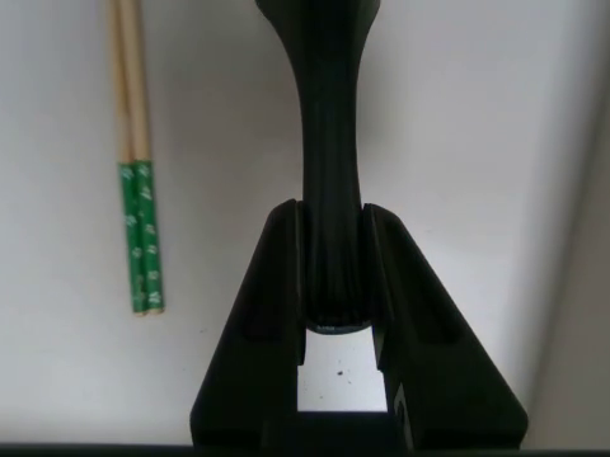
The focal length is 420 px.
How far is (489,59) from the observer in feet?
0.68

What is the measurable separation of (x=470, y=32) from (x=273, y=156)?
0.12 m

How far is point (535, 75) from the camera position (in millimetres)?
210

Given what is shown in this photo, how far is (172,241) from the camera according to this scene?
212mm

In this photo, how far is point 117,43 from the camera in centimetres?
19.1

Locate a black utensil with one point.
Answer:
(323, 103)

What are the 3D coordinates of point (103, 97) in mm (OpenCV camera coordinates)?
(-95, -62, 195)

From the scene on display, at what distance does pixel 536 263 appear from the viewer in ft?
0.73

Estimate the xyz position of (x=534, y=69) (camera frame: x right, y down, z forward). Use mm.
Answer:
(116, -81, 210)

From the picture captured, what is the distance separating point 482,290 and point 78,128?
222mm

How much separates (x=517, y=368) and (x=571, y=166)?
0.11 metres

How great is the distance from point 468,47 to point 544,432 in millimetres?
200

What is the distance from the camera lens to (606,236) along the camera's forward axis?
18.8 centimetres

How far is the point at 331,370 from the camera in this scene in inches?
8.56

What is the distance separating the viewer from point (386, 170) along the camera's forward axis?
214mm
